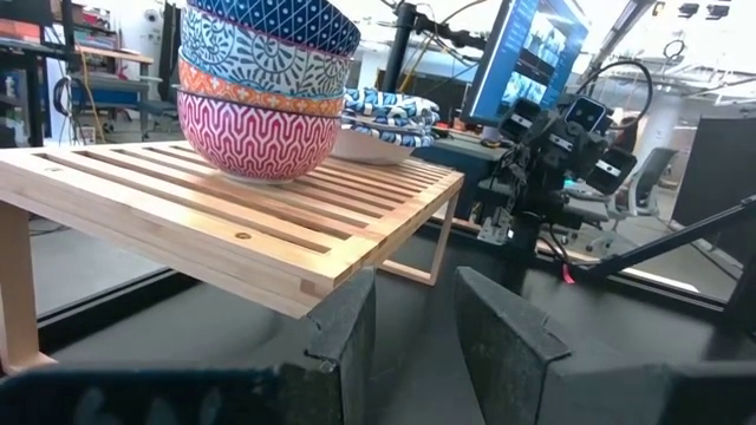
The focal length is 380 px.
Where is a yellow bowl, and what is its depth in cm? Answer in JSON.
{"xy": [201, 83], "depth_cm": 24.7}
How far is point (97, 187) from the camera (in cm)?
22.1
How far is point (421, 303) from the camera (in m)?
0.495
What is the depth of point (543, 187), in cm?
67.7
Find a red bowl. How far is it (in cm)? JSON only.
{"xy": [266, 145], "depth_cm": 25.8}
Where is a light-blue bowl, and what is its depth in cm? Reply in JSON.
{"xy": [240, 54], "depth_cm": 23.2}
